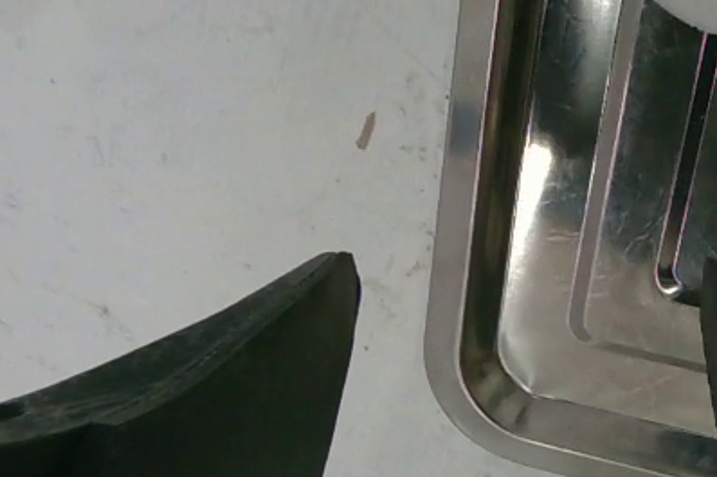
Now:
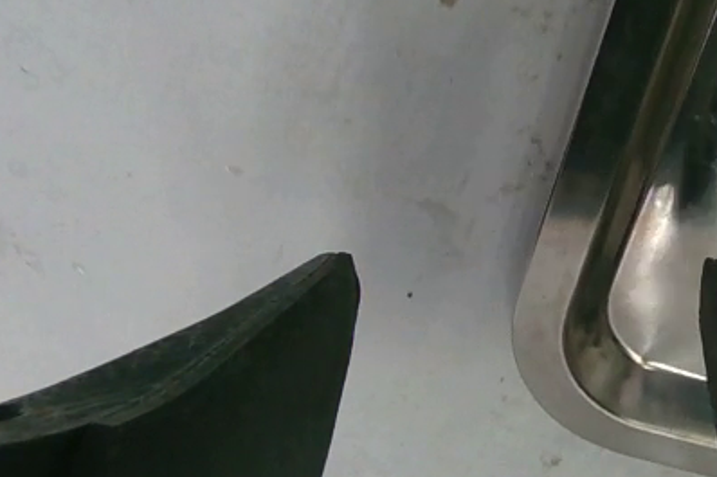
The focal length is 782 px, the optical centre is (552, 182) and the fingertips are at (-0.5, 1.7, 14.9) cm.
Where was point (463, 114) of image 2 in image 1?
[381, 217]
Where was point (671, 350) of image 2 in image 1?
[550, 382]
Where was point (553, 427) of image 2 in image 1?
[478, 449]
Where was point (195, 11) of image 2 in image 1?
[216, 165]
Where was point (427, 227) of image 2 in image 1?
[371, 298]
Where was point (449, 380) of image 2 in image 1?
[400, 413]
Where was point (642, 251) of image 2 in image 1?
[514, 304]
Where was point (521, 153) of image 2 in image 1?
[422, 242]
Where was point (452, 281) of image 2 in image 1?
[392, 336]
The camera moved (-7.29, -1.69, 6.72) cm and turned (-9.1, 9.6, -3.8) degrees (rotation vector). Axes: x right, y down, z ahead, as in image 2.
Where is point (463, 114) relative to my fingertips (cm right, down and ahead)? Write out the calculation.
In image 1: (381, 217)
Lens distortion: small
With the camera's turn undone = (381, 217) rotated by (9.1, -9.6, 3.8) degrees = (237, 74)
Parallax in x = 237 − 463 = -226 px
Pixels from centre = 237 − 552 = -315 px
Depth = (focal length × move right − pixels from centre × move ahead) / parallax = (782 × (-7.29) − (-315) × 6.72) / (-226) = (-5700.78 − (-2116.8)) / (-226) = -3583.98 / (-226) = 15.9 cm
Right of the camera = (x − centre x) × depth / focal length = (463 − 552) × 15.9 / 782 = -1.8 cm
Down from the camera = (y − centre y) × depth / focal length = (114 − 182) × 15.9 / 782 = -1.4 cm
Offset = (right, down, depth) − fingertips = (-1.8, -1.4, 15.9) − (-0.5, 1.7, 14.9) = (-1.3, -3.1, 1.0) cm
If I closed now, would that point be between the fingertips? no
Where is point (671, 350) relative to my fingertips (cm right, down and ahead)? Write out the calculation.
In image 1: (550, 382)
Lens distortion: small
With the camera's turn undone = (550, 382) rotated by (9.1, -9.6, 3.8) degrees = (410, 251)
Parallax in x = 410 − 671 = -261 px
Pixels from centre = 410 − 552 = -142 px
Depth = (focal length × move right − pixels from centre × move ahead) / parallax = (782 × (-7.29) − (-142) × 6.72) / (-261) = (-5700.78 − (-954.24)) / (-261) = -4746.54 / (-261) = 18.2 cm
Right of the camera = (x − centre x) × depth / focal length = (671 − 552) × 18.2 / 782 = 2.8 cm
Down from the camera = (y − centre y) × depth / focal length = (350 − 182) × 18.2 / 782 = 3.9 cm
Offset = (right, down, depth) − fingertips = (2.8, 3.9, 18.2) − (-0.5, 1.7, 14.9) = (3.3, 2.2, 3.3) cm
If I closed now, would that point be between the fingertips? no
